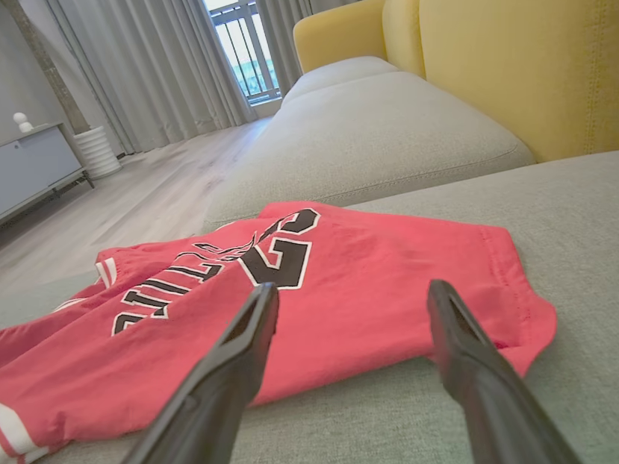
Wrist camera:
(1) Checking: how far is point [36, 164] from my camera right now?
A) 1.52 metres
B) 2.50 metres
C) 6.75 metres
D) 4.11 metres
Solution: B)
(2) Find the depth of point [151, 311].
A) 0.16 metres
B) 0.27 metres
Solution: B)
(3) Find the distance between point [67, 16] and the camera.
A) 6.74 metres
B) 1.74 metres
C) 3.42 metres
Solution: C)
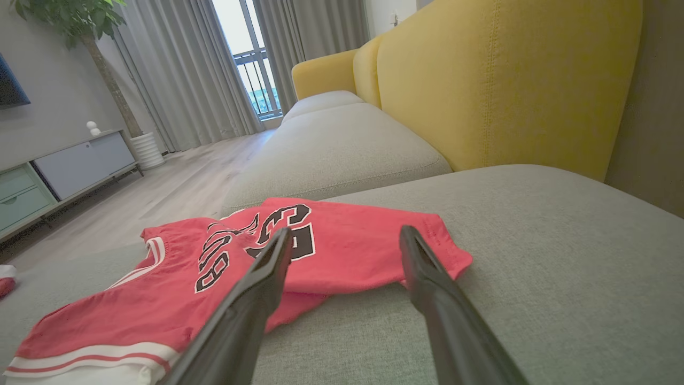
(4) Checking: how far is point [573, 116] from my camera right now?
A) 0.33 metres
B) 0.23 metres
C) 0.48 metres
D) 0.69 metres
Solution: C)
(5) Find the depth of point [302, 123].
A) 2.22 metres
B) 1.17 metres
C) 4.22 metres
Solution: B)
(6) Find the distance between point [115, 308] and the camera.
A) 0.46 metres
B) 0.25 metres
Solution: B)
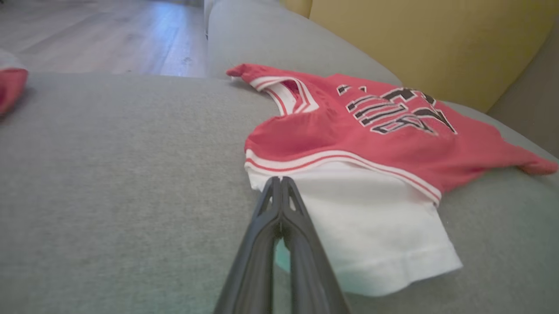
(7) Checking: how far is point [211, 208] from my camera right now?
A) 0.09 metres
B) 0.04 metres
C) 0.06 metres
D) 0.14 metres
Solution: D)
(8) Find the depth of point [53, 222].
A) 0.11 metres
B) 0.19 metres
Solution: A)
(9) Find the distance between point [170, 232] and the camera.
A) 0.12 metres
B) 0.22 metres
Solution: A)
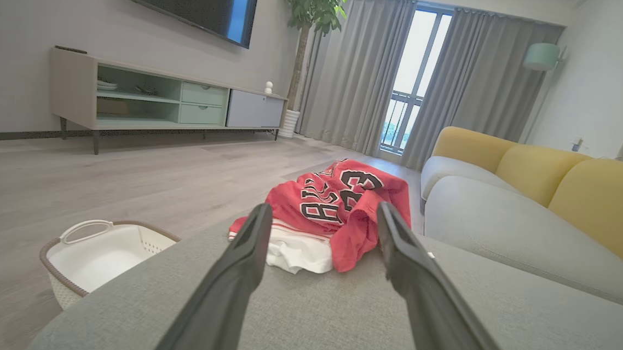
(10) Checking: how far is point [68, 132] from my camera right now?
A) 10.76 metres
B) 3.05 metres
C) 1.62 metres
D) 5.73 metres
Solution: C)
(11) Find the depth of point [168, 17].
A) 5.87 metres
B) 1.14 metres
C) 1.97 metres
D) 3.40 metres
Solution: C)
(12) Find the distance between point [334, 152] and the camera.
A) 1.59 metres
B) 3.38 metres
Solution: B)
